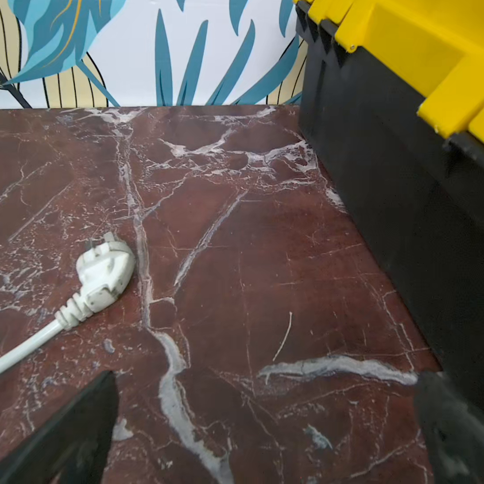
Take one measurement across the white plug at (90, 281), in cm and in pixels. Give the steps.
Real size ≈ 3.4 cm
Edge pixels: (76, 263), (110, 304)
Size in pixels = √((110 - 76)² + (304 - 263)²) = 53 px
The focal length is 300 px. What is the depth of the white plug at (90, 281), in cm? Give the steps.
Distance = focal length × real size / size in pixels = 300 × 3.4 / 53 = 19.2 cm
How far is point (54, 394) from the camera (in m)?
0.168
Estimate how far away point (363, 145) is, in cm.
22.7
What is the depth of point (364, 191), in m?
0.243
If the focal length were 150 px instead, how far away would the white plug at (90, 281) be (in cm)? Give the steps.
Distance = focal length × real size / size in pixels = 150 × 3.4 / 53 = 9.6 cm
